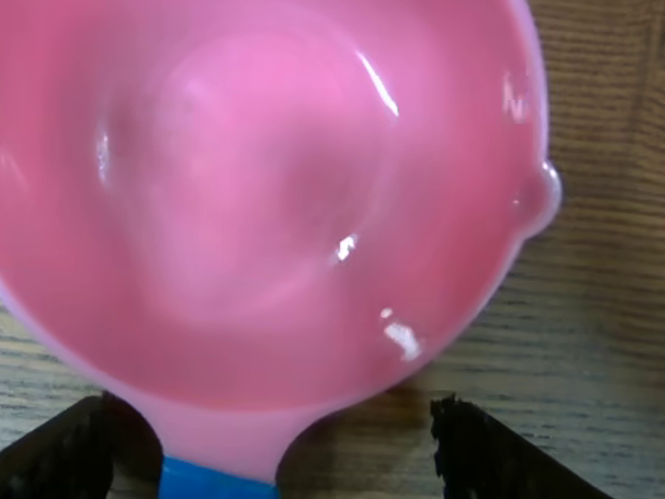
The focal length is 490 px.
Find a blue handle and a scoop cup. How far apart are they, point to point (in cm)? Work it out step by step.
Blue handle: pixel (216, 490), depth ~ 7.2 cm
Scoop cup: pixel (241, 192), depth ~ 8.9 cm
Gap in the image plane ~ 4.6 cm
Depth gap = 8.9 - 7.2 = 1.7 cm
Straight-line distance = sqrt(gap in the image plane**2 + depth gap**2) = sqrt(4.6**2 + 1.7**2) = 4.9 cm
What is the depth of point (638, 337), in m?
0.106
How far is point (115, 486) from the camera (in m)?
0.100
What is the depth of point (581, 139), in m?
0.103
